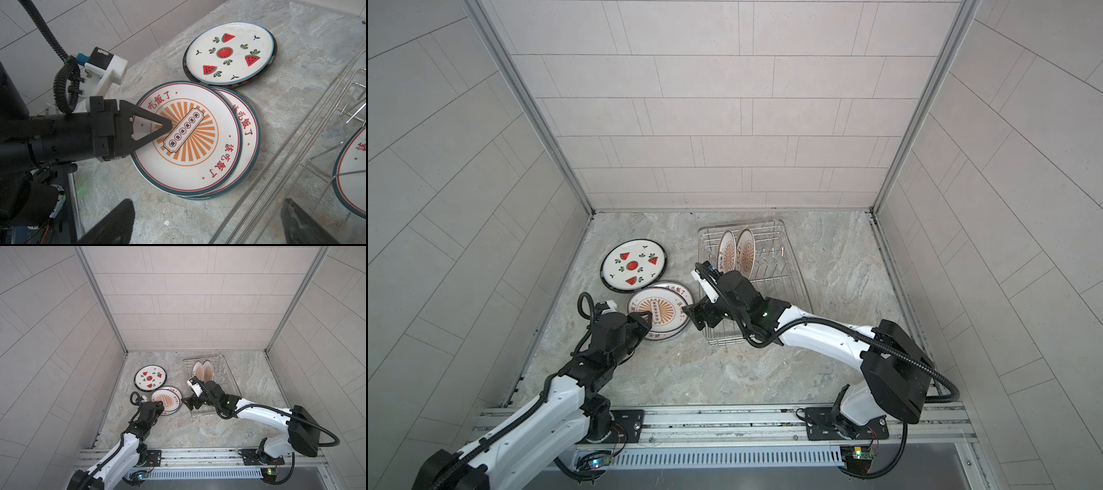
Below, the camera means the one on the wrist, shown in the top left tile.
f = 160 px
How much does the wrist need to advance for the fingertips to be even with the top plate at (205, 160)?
5.4in

